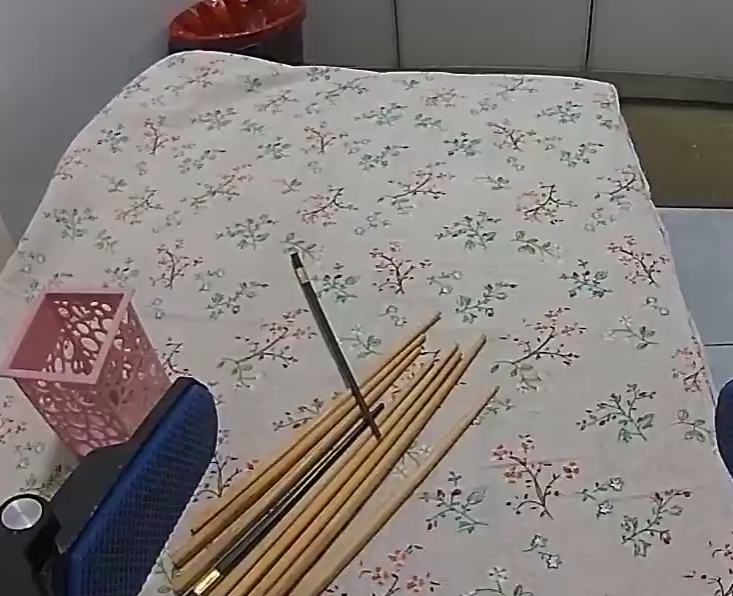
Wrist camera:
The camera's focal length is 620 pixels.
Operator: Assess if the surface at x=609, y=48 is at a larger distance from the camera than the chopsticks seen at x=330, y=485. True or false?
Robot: True.
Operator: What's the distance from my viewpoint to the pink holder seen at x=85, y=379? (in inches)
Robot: Its depth is about 12.8 inches.
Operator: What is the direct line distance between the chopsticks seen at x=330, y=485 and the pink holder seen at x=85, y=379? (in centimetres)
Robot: Estimated: 15.8 centimetres.
